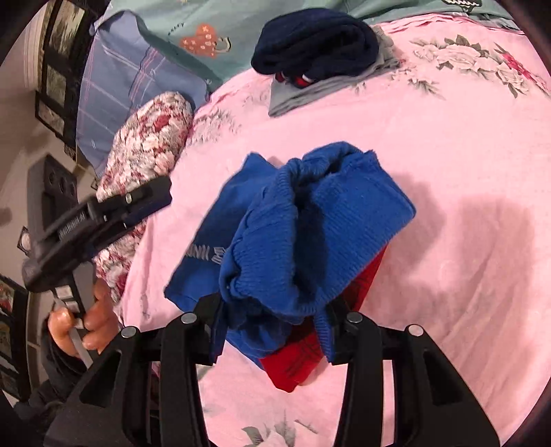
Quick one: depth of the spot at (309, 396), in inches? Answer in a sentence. The camera sees the spot at (309, 396) at a depth of 4.7 inches.
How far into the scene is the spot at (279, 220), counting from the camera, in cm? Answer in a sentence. The spot at (279, 220) is at a depth of 8.4 centimeters.
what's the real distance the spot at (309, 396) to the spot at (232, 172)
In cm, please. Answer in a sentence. Measured point to point, the spot at (309, 396) and the spot at (232, 172) are 33.4 centimeters apart.
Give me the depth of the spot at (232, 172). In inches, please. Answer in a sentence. Looking through the camera, the spot at (232, 172) is about 13.8 inches away.
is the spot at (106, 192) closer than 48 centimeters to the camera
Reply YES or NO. NO
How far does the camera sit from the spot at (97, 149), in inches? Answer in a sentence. The spot at (97, 149) lies at roughly 41.5 inches from the camera.
